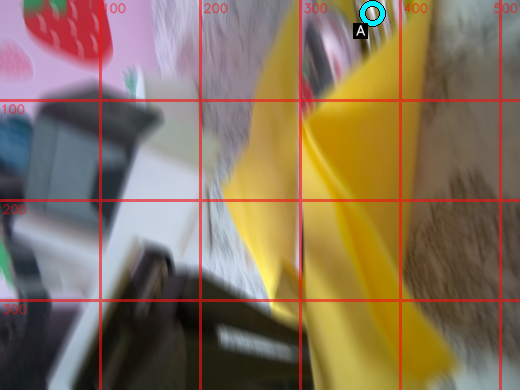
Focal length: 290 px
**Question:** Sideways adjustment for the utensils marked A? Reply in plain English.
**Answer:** To be in line with the utensils marked A, the fingertips should slide 5 cm to the right.

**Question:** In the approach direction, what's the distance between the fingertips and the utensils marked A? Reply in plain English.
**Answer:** Counting only the direction the gripper points, the utensils marked A is ahead of the jaw tips by 6 cm.

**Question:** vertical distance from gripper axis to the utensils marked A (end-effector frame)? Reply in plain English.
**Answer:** The TCP, moving up or down in the tool frame to center on the utensils marked A, needs to go 9 cm up.

